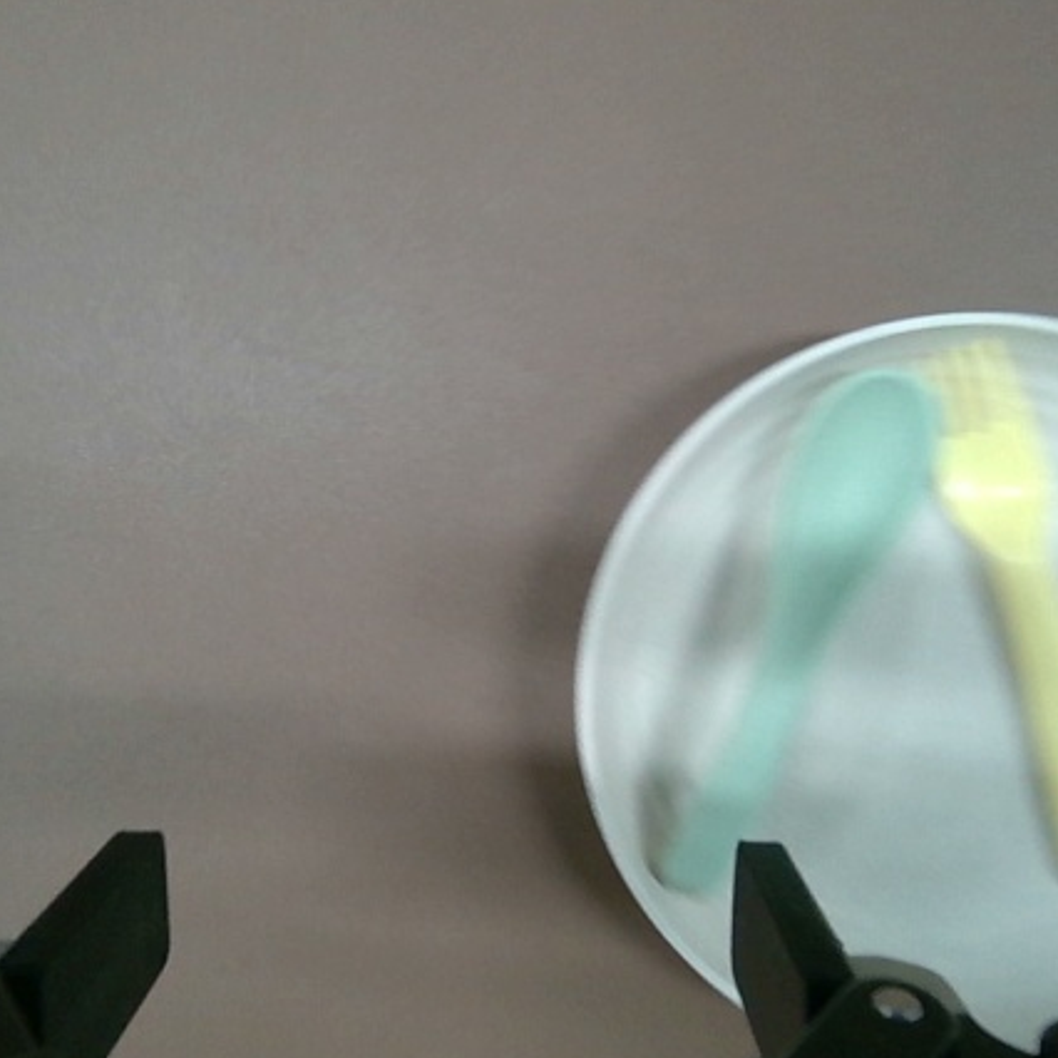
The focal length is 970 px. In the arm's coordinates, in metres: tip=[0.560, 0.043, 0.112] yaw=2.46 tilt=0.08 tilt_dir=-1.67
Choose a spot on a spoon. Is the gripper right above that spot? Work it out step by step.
Spoon: pixel (855, 485)
Going straight down, the gripper lands at: (495, 738)
Error right in the picture: about 0.097 m
Error up in the picture: about 0.071 m
Picture right, in the arm's axes = (cos(yaw), sin(yaw)) = (cos(2.46), sin(2.46)) = (-0.777, 0.630)
Picture up, in the arm's axes = (-sin(yaw), cos(yaw)) = (-0.630, -0.777)
Move = error right * picture right + error up * picture up = 0.097 * (-0.777, 0.630) + 0.071 * (-0.630, -0.777) = (-0.120, 0.006) m
New position = tip + move = (0.560, 0.043) + (-0.120, 0.006) = (0.440, 0.049) m
Distance to move = sqrt((-0.120)^2 + 0.006^2) = 0.120 m
Lined up (within 0.02 m)? 0.120 >= 0.02, so no
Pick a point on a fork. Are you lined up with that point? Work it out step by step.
Fork: pixel (992, 473)
Going straight down, the gripper lands at: (495, 738)
Error right in the picture: about 0.136 m
Error up in the picture: about 0.075 m
Picture right, in the arm's axes = (cos(yaw), sin(yaw)) = (cos(2.46), sin(2.46)) = (-0.777, 0.630)
Picture up, in the arm's axes = (-sin(yaw), cos(yaw)) = (-0.630, -0.777)
Move = error right * picture right + error up * picture up = 0.136 * (-0.777, 0.630) + 0.075 * (-0.630, -0.777) = (-0.153, 0.027) m
New position = tip + move = (0.560, 0.043) + (-0.153, 0.027) = (0.407, 0.070) m
Distance to move = sqrt((-0.153)^2 + 0.027^2) = 0.155 m
Lined up (within 0.02 m)? 0.155 >= 0.02, so no
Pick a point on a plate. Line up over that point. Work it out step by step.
Plate: pixel (905, 805)
Going straight down, the gripper lands at: (495, 738)
Error right in the picture: about 0.117 m
Error up in the picture: about -0.020 m
Picture right, in the arm's axes = (cos(yaw), sin(yaw)) = (cos(2.46), sin(2.46)) = (-0.777, 0.630)
Picture up, in the arm's axes = (-sin(yaw), cos(yaw)) = (-0.630, -0.777)
Move = error right * picture right + error up * picture up = 0.117 * (-0.777, 0.630) + (-0.020) * (-0.630, -0.777) = (-0.078, 0.089) m
New position = tip + move = (0.560, 0.043) + (-0.078, 0.089) = (0.482, 0.132) m
Distance to move = sqrt((-0.078)^2 + 0.089^2) = 0.118 m
Lined up to begin with (within 0.02 m)? 0.118 >= 0.02, so no
